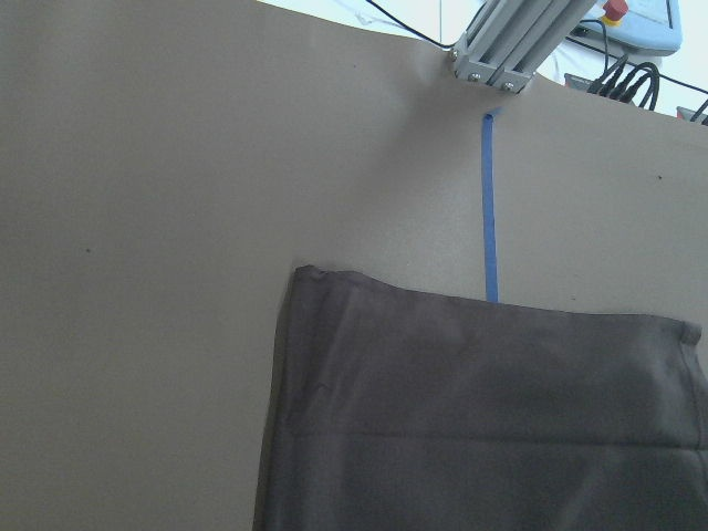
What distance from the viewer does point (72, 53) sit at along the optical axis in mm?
360

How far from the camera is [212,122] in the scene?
0.374 metres

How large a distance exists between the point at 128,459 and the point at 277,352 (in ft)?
0.338

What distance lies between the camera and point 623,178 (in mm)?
474

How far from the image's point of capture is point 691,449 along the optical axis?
39.5cm

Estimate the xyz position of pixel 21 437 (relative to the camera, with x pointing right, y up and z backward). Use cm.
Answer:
(-18.0, -9.2, -27.7)

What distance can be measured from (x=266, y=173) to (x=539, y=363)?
0.804 feet

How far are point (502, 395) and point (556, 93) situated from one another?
29.5cm

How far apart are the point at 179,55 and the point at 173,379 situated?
0.239 metres

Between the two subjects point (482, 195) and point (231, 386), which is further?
point (482, 195)

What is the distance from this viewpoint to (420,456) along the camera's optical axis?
0.334 metres

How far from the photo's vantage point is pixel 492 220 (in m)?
0.416

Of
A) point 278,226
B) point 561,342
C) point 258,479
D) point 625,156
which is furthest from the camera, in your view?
point 625,156

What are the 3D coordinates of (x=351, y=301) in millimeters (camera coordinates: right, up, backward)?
(-2, -23, -356)

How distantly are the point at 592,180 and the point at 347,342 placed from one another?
27.9 centimetres

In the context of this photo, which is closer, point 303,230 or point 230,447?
point 230,447

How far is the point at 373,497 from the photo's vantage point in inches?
12.49

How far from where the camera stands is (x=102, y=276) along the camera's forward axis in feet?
1.040

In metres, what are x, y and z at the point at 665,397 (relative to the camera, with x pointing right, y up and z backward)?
(0.245, -0.102, -0.404)

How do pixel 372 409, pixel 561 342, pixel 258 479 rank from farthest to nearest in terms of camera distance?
pixel 561 342 → pixel 372 409 → pixel 258 479

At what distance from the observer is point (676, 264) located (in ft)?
1.501

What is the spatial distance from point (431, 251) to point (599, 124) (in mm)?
235

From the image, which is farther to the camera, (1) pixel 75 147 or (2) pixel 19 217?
(1) pixel 75 147
